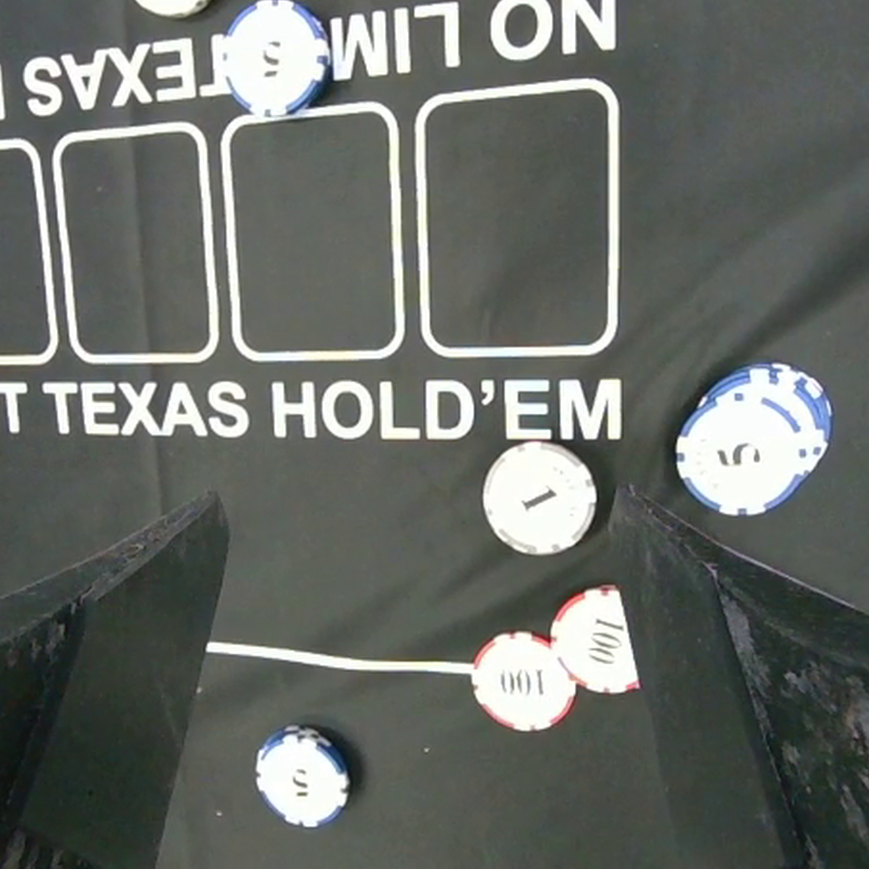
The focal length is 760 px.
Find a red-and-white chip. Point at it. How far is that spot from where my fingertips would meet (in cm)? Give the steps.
Where the fingertips would meet: pixel (417, 512), depth: about 14.9 cm
Red-and-white chip: pixel (522, 681), depth: about 29.1 cm
Ahead = object depth - fingertip depth = 29.1 - 14.9 = 14.2 cm
Right of the fingertips: about 3.5 cm
Down from the fingertips: about 8.4 cm
Straight-line distance = sqrt(ahead^2 + right^2 + down^2) = sqrt(14.2^2 + 3.5^2 + 8.4^2) = 16.9 cm
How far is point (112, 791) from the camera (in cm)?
9.8
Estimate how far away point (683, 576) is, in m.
0.104
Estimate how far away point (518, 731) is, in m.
0.298
